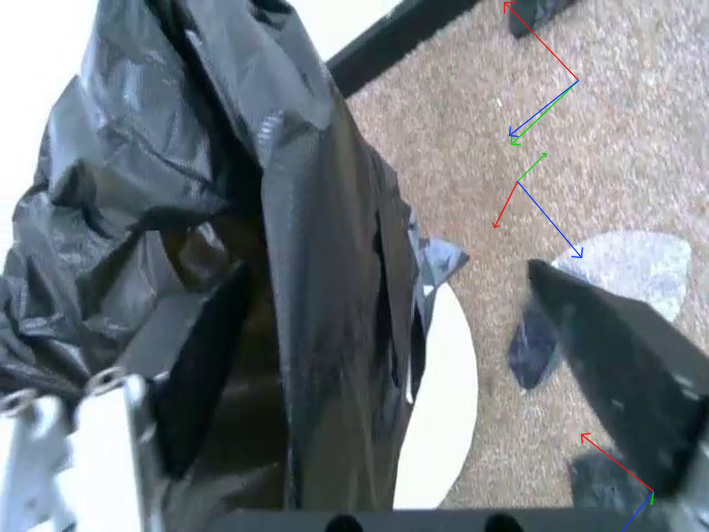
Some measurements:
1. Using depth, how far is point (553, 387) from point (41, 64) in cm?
54.2
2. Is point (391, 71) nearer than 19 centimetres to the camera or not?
no
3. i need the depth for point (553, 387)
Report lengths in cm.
28.9
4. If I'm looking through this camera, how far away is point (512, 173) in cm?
33.4
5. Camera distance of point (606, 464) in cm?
26.0
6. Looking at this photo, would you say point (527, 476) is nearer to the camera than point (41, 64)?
yes
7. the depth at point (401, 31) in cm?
38.8
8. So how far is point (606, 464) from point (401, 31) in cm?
35.3
